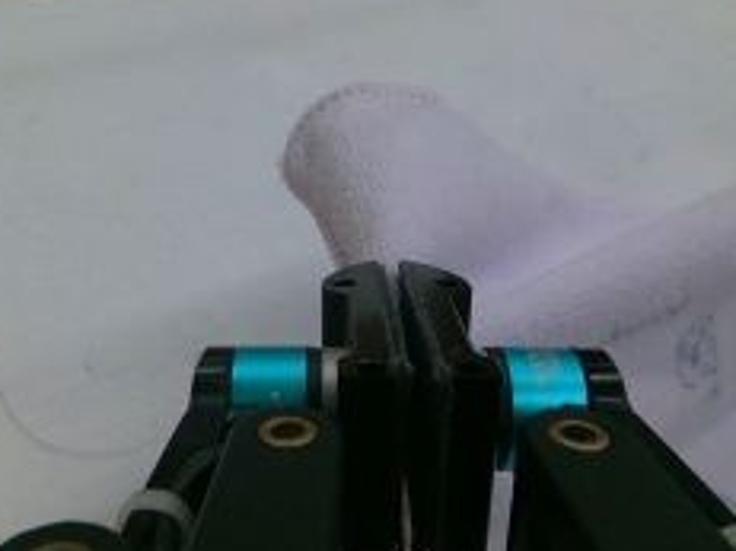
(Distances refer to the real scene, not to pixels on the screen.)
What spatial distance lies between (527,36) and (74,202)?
9.67 inches

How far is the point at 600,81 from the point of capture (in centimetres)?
34.5

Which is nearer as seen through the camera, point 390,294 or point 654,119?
point 390,294

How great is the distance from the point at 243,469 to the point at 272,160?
0.663 feet

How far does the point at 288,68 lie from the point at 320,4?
62mm

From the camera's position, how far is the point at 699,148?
321mm

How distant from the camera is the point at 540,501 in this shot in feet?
0.227

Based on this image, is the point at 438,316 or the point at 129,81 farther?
the point at 129,81

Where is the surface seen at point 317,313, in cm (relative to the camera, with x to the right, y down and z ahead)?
(-1.6, 1.2, 21.1)

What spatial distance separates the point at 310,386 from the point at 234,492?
21 millimetres

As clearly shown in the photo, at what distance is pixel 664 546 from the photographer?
57mm

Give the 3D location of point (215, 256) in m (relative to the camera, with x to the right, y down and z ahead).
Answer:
(-0.049, -0.006, 0.218)

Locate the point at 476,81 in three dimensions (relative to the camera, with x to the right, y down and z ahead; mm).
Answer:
(49, -89, 322)

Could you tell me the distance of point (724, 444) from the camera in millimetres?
210

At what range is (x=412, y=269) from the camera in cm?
10.1

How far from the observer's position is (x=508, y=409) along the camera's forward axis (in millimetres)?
79

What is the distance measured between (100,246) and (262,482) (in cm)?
16.8

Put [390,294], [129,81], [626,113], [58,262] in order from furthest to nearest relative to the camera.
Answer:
[626,113] → [129,81] → [58,262] → [390,294]

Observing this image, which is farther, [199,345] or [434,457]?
[199,345]

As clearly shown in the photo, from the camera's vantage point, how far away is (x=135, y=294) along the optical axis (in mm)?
201

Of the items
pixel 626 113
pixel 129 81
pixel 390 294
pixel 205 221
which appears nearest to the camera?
pixel 390 294

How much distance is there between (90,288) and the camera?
0.199m

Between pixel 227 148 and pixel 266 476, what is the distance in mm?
207
